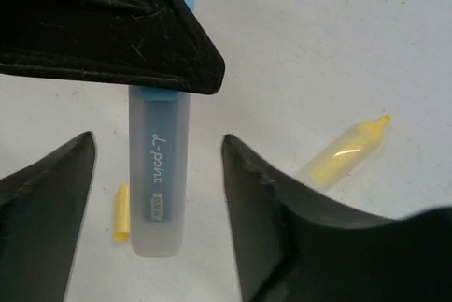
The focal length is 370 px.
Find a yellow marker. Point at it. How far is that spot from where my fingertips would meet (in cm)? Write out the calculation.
Where the fingertips would meet: at (157, 143), depth ≈ 14.9 cm
Yellow marker: at (346, 154), depth ≈ 29.1 cm
Ahead = object depth - fingertip depth = 29.1 - 14.9 = 14.2 cm
Right of the fingertips ≈ 14.4 cm
Down from the fingertips ≈ 2.5 cm
Straight-line distance = √(ahead² + right² + down²) = √(14.2² + 14.4² + 2.5²) = 20.4 cm
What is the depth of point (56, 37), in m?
0.11
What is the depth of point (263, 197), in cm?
8.5
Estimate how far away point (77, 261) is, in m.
0.30
